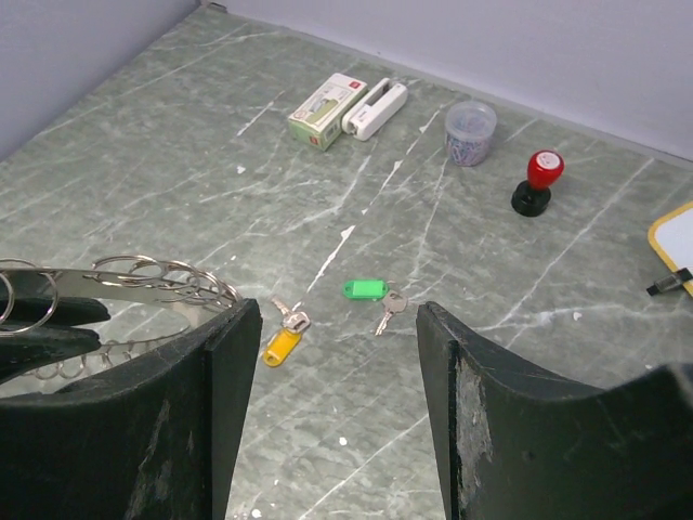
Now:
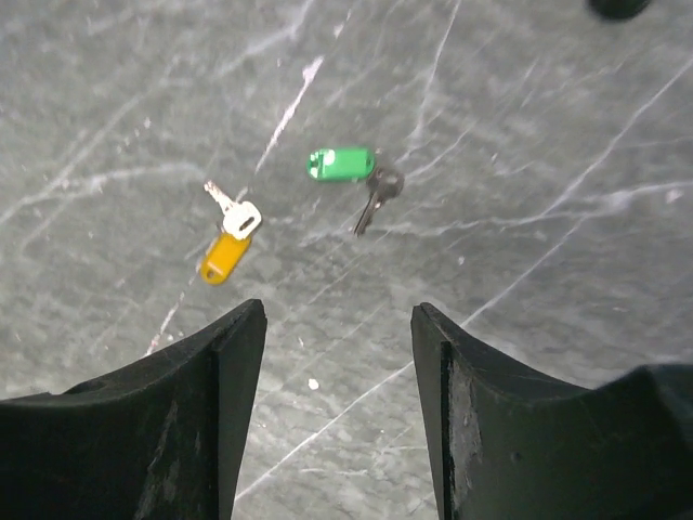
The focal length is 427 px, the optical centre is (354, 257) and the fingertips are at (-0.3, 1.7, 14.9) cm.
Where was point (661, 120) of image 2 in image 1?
[563, 271]
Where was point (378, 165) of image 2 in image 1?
[390, 291]
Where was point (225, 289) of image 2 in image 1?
[280, 370]
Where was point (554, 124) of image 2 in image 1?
[500, 270]
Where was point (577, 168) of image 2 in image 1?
[517, 297]
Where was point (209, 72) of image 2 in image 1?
[279, 229]
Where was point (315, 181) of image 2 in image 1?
[348, 299]
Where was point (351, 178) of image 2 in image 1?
[372, 298]
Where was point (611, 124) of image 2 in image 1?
[534, 272]
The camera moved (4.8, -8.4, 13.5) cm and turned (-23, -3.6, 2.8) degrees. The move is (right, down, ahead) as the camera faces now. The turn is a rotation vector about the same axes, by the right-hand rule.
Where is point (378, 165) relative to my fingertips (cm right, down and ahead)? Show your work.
In image 1: (390, 291)
Lens distortion: small
With the camera's turn undone = (390, 291) rotated by (23, 3.6, -2.8) degrees = (417, 111)
Shift in y = 111 − 165 = -54 px
Pixels from centre = 111 − 257 = -146 px
Depth = (focal length × move down − pixels from centre × move ahead) ÷ shift = (427 × (-8.4) − (-146) × 13.5) ÷ (-54) = (-3586.8 − (-1971)) ÷ (-54) = -1615.8 ÷ (-54) = 29.9 cm
Right of the camera = (x − centre x) × depth ÷ focal length = (378 − 354) × 29.9 ÷ 427 = 1.7 cm
Down from the camera = (y − centre y) × depth ÷ focal length = (165 − 257) × 29.9 ÷ 427 = -6.4 cm
From the fingertips = (right, down, depth) − fingertips = (1.7, -6.4, 29.9) − (-0.3, 1.7, 14.9) = (2.0, -8.1, 15.0) cm
Is that point where the fingertips would close? no
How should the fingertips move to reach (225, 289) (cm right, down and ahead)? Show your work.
In image 1: (280, 370)
Lens distortion: small
With the camera's turn undone = (280, 370) rotated by (23, 3.6, -2.8) degrees = (310, 198)
Shift in y = 198 − 289 = -91 px
Pixels from centre = 198 − 257 = -59 px
Depth = (focal length × move down − pixels from centre × move ahead) ÷ shift = (427 × (-8.4) − (-59) × 13.5) ÷ (-91) = (-3586.8 − (-796.5)) ÷ (-91) = -2790.3 ÷ (-91) = 30.7 cm
Right of the camera = (x − centre x) × depth ÷ focal length = (225 − 354) × 30.7 ÷ 427 = -9.3 cm
Down from the camera = (y − centre y) × depth ÷ focal length = (289 − 257) × 30.7 ÷ 427 = 2.3 cm
From the fingertips = (right, down, depth) − fingertips = (-9.3, 2.3, 30.7) − (-0.3, 1.7, 14.9) = (-9.0, 0.6, 15.8) cm
Is that point where the fingertips would close? no
